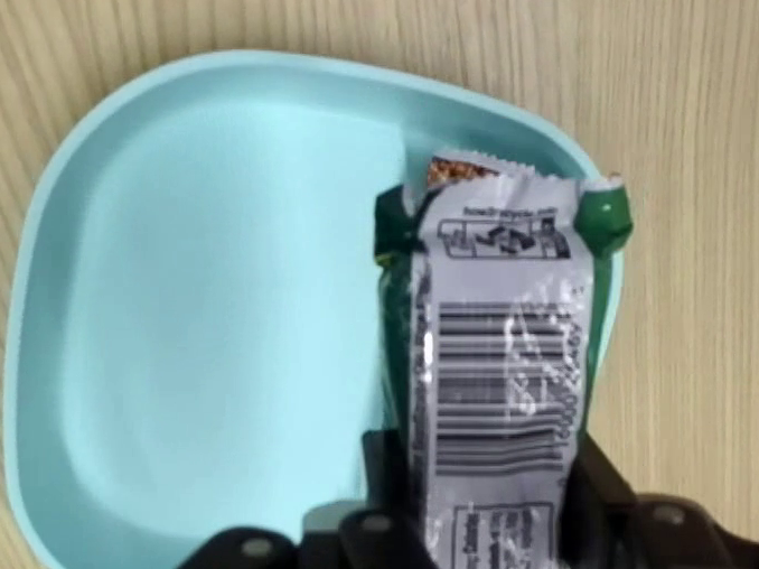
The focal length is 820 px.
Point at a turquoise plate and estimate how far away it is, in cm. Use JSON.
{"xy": [218, 314], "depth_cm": 26.3}
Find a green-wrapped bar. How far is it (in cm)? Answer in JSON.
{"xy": [498, 358], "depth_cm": 14.5}
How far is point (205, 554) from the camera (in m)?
0.118
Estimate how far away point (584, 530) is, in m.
0.145
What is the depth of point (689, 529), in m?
0.120
